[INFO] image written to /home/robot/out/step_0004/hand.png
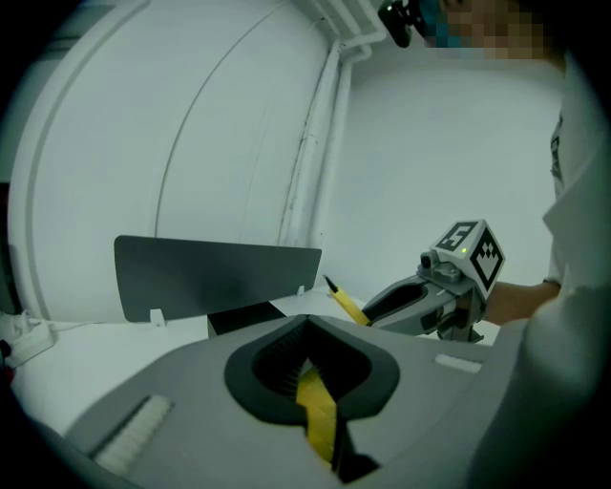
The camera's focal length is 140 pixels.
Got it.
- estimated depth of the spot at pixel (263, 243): 654mm
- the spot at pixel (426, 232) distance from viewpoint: 645mm
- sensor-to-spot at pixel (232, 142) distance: 437mm
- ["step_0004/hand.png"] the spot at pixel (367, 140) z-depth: 826mm
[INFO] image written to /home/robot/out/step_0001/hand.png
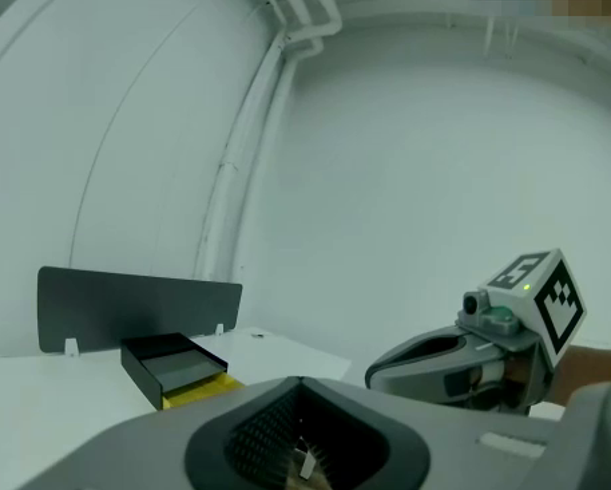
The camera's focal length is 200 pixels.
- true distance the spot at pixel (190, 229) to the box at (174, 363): 589mm
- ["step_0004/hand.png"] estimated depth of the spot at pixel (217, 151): 409mm
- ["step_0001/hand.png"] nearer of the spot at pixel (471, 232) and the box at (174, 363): The box at (174, 363)
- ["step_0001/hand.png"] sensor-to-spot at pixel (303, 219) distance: 1155mm
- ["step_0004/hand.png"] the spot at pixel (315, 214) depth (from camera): 828mm
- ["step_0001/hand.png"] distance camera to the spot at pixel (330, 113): 1328mm
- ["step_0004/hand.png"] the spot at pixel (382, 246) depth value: 773mm
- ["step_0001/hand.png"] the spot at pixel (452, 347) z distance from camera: 146mm
